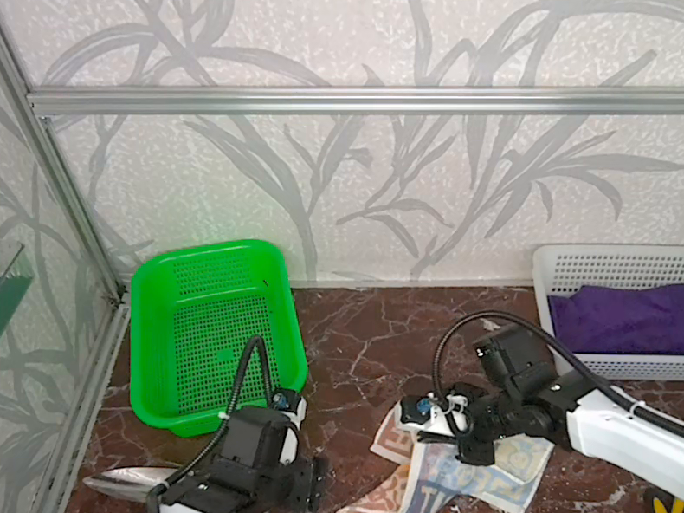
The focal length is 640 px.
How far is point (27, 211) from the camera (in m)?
1.01
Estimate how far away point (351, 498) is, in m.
0.96
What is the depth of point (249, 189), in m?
1.12
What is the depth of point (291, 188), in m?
1.12
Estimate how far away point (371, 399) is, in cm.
107.6
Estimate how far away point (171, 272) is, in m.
1.17
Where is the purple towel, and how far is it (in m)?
(662, 316), 1.152 m
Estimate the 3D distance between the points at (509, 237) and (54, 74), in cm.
79.7
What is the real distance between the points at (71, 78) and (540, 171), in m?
0.76
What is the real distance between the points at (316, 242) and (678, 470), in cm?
82.8
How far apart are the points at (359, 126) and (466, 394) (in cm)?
48.7
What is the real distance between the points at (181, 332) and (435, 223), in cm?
50.8
